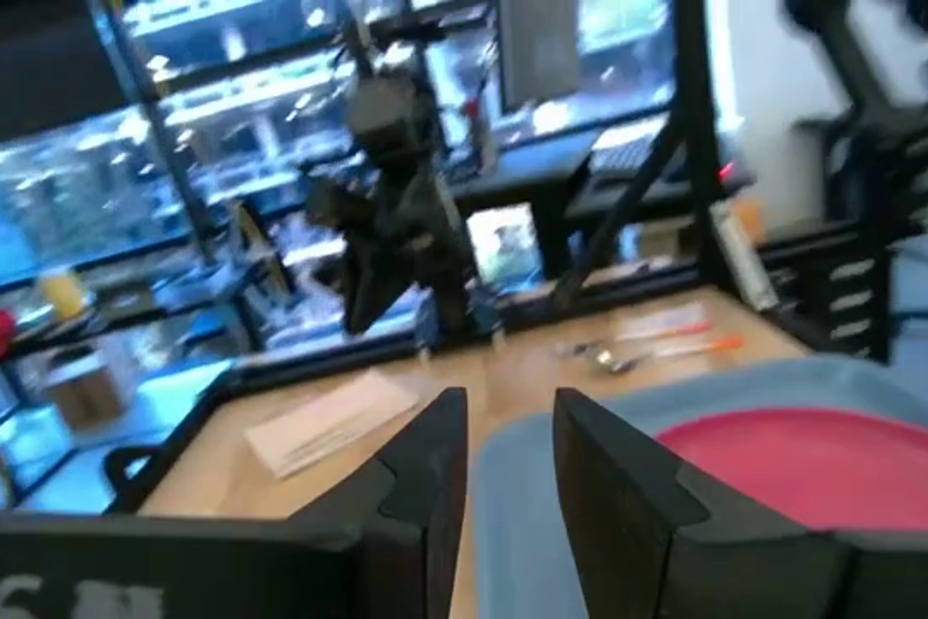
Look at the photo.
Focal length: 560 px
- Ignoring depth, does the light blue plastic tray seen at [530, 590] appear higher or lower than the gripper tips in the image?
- Lower.
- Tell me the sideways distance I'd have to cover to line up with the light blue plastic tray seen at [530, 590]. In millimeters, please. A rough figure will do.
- 41 mm to the right.
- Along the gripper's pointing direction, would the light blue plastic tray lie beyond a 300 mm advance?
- No.
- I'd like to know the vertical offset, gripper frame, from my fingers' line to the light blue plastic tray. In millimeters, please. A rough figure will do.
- 260 mm down.
